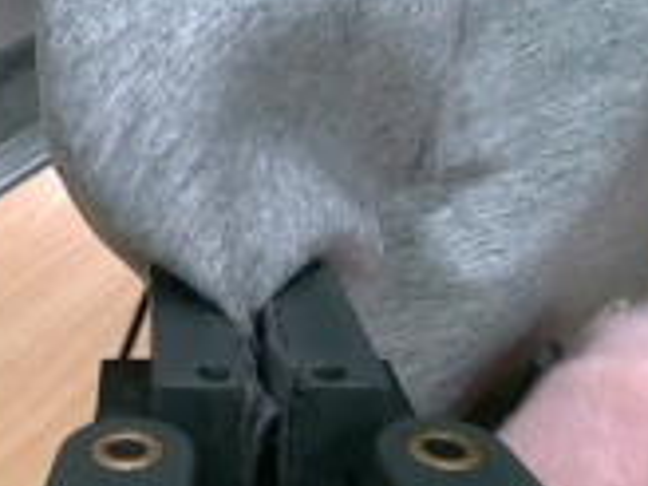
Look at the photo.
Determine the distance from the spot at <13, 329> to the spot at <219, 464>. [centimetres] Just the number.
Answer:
32.1
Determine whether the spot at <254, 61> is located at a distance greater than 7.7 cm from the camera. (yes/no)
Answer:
Yes.
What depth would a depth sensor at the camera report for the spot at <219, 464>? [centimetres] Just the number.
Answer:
8.2
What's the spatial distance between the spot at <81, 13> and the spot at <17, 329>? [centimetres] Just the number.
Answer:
30.8
